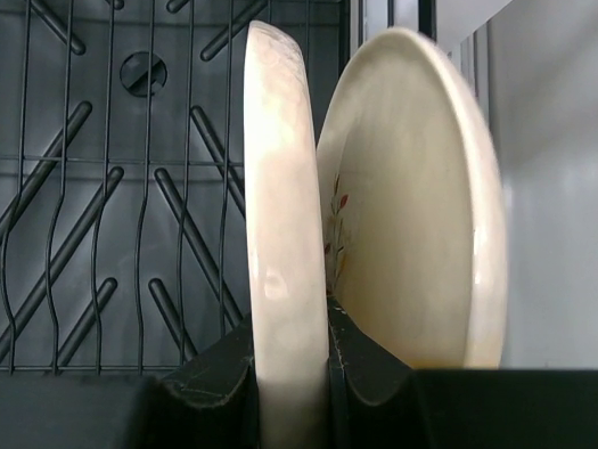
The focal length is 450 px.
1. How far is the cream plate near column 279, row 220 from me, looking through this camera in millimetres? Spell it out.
Eighty-four millimetres.
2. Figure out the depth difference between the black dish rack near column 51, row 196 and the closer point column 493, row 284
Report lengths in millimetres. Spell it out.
One hundred ninety-five millimetres.
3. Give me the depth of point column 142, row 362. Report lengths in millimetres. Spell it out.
Three hundred five millimetres.
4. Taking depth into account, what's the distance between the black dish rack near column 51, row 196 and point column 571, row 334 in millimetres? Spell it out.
Three hundred eighty-five millimetres.
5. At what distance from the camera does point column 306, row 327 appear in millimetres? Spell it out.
Eighty-three millimetres.
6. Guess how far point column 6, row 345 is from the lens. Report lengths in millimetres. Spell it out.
Two hundred ninety-four millimetres.
